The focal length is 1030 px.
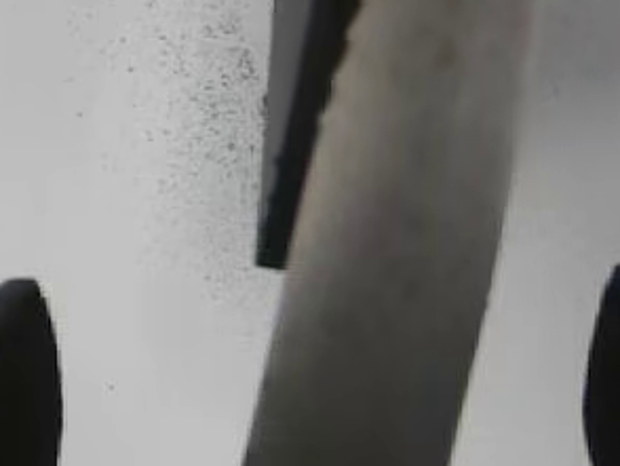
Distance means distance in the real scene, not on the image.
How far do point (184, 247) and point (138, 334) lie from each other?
0.03m

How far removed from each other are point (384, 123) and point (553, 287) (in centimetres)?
18.6

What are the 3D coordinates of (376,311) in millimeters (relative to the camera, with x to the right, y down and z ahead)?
(5, 6, 86)

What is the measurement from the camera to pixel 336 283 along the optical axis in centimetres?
8.7

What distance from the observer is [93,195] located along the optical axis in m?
0.24

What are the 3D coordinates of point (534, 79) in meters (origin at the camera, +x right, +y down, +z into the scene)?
(0.050, -0.034, 0.228)

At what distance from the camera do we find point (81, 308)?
26.1 cm

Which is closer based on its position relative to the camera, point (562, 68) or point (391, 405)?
point (391, 405)

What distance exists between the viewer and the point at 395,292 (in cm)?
8.5

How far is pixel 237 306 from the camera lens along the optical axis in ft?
0.86

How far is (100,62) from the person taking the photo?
0.737 ft

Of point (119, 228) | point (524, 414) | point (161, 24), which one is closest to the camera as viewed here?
point (161, 24)

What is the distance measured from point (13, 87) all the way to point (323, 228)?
15.8cm

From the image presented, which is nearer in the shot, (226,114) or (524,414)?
(226,114)

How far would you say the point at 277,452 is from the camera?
92 millimetres

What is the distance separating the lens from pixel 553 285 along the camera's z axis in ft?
0.85

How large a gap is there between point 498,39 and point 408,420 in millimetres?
33

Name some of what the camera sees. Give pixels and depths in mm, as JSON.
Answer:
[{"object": "knife handle", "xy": [420, 182], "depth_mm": 83}]
